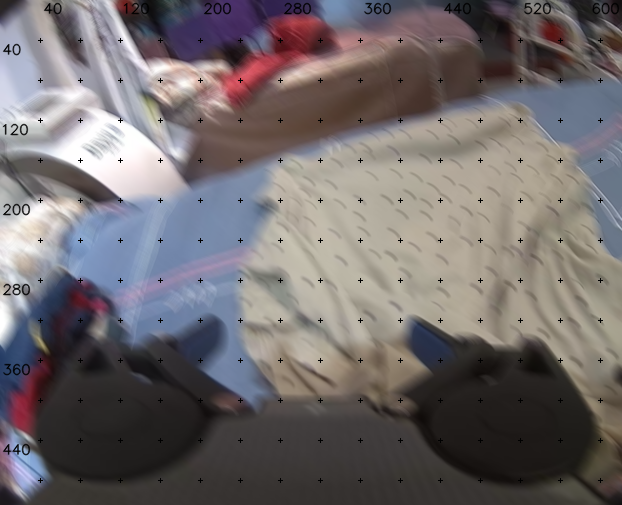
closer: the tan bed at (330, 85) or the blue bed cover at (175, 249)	The blue bed cover.
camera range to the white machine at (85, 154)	0.597 metres.
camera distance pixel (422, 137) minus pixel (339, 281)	0.066 metres.
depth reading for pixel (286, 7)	1.297 metres.
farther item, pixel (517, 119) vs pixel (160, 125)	Pixel (160, 125).
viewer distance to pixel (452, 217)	0.255 metres.
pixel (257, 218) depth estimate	0.352 metres.
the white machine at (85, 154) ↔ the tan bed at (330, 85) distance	0.822 metres.
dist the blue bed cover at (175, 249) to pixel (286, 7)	1.754 metres.
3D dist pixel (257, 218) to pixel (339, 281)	0.155 metres.
